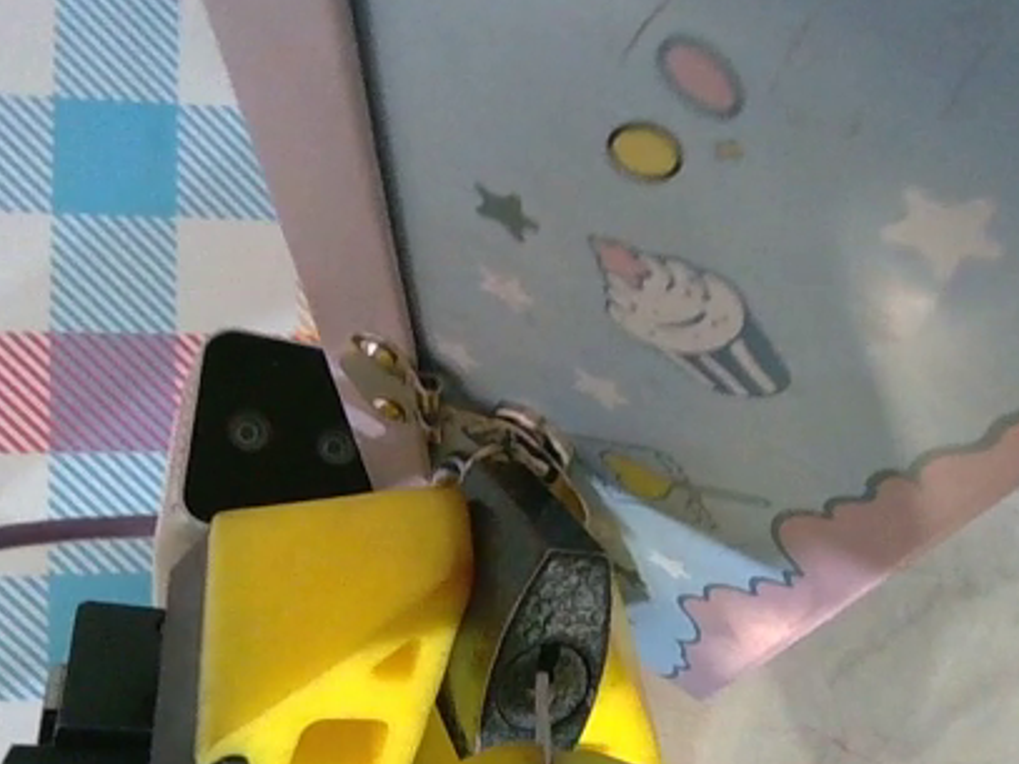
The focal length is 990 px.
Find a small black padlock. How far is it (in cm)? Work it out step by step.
Pixel: (537, 614)
Edges: (468, 604), (610, 619)
Apparent size = √((610 − 468)² + (619 − 604)²) = 143 px
Physical size ≈ 1.6 cm
Distance from the camera = focal length × physical size / apparent size = 990 × 1.6 / 143 = 11.1 cm
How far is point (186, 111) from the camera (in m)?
0.738
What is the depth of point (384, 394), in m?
0.131
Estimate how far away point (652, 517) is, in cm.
11.8
